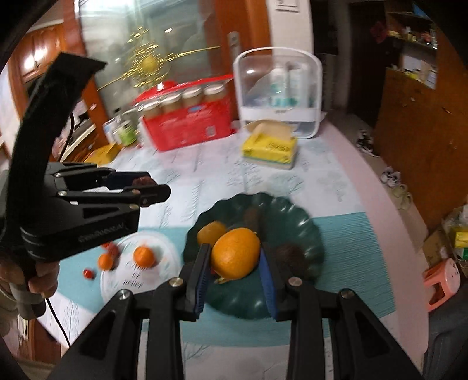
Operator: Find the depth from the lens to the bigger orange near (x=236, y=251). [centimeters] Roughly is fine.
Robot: roughly 11 cm
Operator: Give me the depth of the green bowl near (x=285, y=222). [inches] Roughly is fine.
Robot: roughly 13 in
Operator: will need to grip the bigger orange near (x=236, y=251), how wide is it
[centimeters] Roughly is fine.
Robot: roughly 3 cm
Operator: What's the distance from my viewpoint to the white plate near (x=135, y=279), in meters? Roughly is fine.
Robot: roughly 0.29 m
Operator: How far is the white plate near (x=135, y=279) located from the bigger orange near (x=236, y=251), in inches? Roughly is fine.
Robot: roughly 11 in
